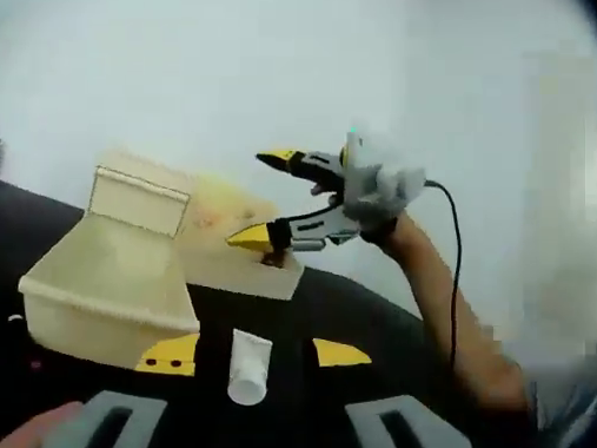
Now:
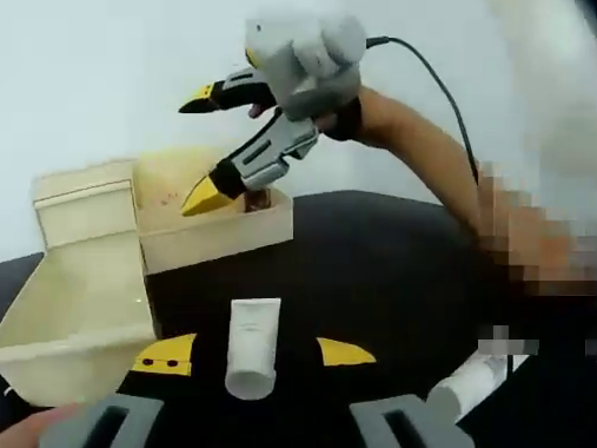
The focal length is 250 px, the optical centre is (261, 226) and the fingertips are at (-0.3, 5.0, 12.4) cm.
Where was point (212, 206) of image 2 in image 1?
[253, 247]
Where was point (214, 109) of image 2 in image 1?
[285, 170]
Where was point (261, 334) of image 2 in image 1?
[260, 358]
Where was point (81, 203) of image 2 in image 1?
[139, 191]
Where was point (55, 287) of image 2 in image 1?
[90, 248]
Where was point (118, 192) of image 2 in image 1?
[175, 201]
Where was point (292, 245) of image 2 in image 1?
[289, 305]
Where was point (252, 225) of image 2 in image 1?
[263, 276]
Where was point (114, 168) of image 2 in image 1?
[182, 179]
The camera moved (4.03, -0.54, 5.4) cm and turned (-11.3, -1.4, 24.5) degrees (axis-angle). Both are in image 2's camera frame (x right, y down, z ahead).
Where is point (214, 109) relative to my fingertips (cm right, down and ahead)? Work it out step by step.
Match in image 1: (285, 170)
Lens distortion: too large to triangulate
Estimated depth ≈ 24.6 cm
Right of the camera ≈ -5.1 cm
Down from the camera ≈ -12.7 cm
From the fingertips = (right, down, depth) − fingertips = (-5.1, -12.7, 24.6) − (-0.3, 5.0, 12.4) = (-4.8, -17.7, 12.2) cm
Between the fingers? no
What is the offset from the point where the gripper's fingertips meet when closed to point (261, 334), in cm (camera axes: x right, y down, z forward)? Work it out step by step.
Match in image 1: (260, 358)
Lens distortion: too large to triangulate
Estimated depth ≈ 14.3 cm
Right of the camera ≈ 0.0 cm
Down from the camera ≈ 6.6 cm
From the fingertips = (right, down, depth) − fingertips = (0.0, 6.6, 14.3) − (-0.3, 5.0, 12.4) = (0.3, 1.6, 1.9) cm
Between the fingers? no
